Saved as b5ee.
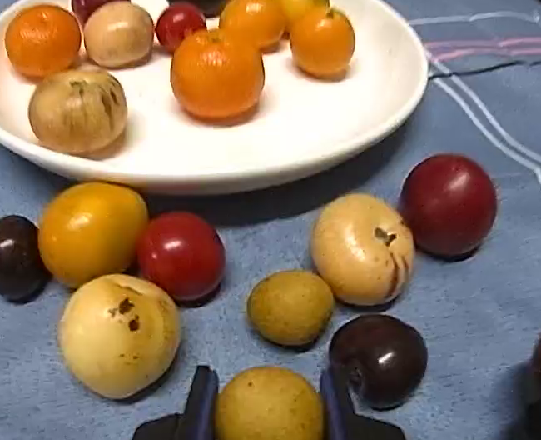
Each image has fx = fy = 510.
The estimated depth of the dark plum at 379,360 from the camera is 6 inches.
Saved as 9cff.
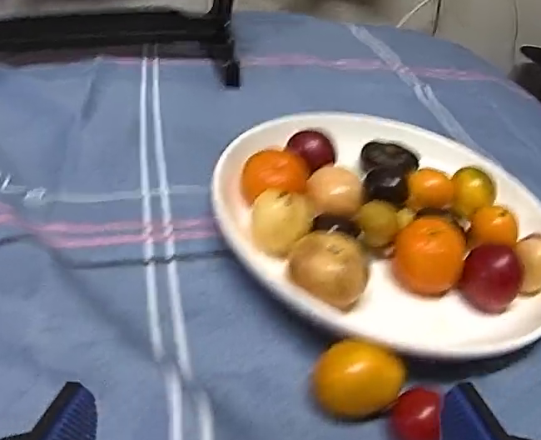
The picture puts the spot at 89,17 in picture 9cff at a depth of 21 inches.
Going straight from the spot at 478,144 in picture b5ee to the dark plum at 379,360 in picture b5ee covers 6 inches.
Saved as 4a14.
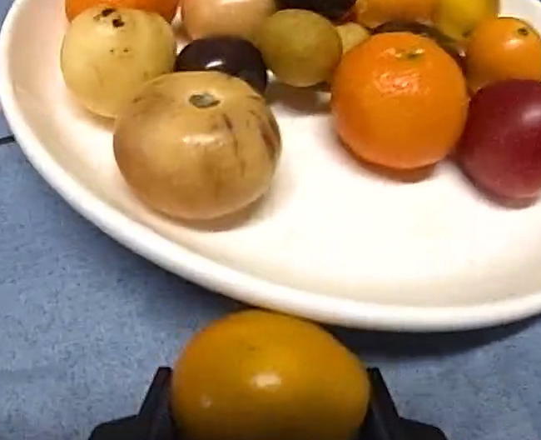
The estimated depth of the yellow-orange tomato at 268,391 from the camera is 4 inches.
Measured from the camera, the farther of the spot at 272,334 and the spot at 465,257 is the spot at 465,257.
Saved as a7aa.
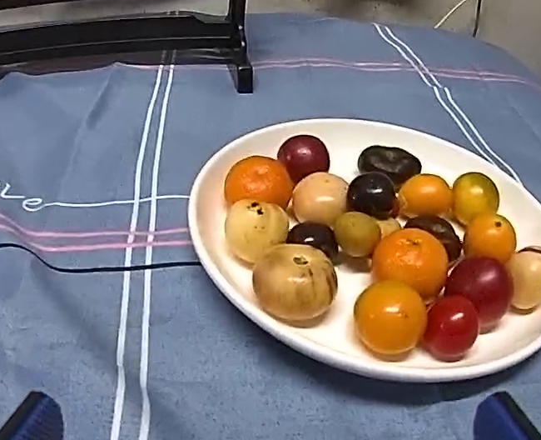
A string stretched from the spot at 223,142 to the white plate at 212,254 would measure 7 inches.
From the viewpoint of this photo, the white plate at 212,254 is 11 inches away.
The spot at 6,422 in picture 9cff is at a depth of 8 inches.
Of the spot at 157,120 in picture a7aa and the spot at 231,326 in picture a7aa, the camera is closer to the spot at 231,326 in picture a7aa.
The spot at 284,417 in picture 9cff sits 9 inches from the camera.
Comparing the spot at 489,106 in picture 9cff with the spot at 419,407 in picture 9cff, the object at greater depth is the spot at 489,106 in picture 9cff.
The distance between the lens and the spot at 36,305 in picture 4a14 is 5 inches.
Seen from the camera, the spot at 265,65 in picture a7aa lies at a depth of 23 inches.
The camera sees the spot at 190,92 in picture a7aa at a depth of 21 inches.
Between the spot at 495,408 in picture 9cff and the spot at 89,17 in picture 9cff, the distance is 21 inches.
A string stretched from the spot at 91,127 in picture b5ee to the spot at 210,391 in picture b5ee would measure 6 inches.
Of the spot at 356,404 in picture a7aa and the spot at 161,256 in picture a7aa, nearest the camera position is the spot at 356,404 in picture a7aa.
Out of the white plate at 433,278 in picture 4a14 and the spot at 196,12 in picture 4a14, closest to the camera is the white plate at 433,278 in picture 4a14.
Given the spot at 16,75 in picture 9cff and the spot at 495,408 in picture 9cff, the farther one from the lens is the spot at 16,75 in picture 9cff.
